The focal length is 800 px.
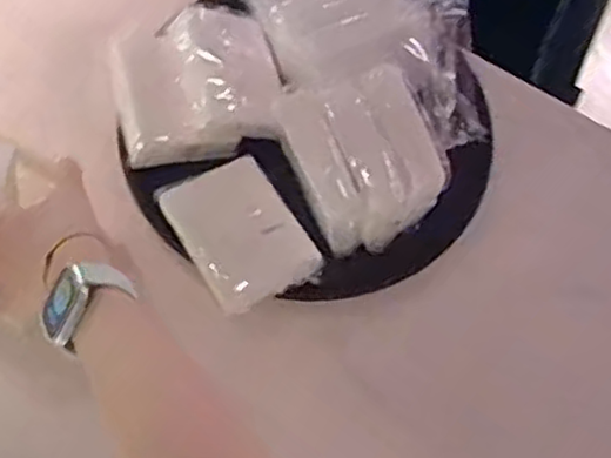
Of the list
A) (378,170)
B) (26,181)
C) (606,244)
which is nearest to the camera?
(26,181)

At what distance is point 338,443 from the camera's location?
0.658 m

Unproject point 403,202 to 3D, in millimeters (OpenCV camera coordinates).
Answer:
(80, -22, 651)

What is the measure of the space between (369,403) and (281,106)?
264 mm

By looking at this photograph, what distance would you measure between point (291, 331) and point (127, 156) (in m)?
0.217

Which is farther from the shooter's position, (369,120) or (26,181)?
(369,120)

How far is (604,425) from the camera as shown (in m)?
0.659

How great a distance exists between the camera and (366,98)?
2.212 feet

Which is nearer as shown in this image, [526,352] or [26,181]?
[26,181]

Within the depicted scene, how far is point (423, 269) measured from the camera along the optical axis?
2.304 ft

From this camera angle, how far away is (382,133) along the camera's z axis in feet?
2.188

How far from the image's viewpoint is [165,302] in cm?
67.4

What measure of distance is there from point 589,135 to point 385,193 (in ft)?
0.874

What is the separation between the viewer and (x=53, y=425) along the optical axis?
665 mm

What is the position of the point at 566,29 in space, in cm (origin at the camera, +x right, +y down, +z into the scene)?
(38.1, -29.0, 117.5)

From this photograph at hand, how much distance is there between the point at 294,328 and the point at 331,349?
3.7 centimetres

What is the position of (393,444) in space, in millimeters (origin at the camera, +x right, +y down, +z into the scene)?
(73, 179, 664)

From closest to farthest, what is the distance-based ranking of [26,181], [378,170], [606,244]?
[26,181] < [378,170] < [606,244]

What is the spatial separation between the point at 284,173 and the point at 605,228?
0.296 meters

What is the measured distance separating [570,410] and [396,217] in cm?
21.6

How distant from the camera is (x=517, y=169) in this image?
746 millimetres

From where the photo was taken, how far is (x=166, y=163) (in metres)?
0.718
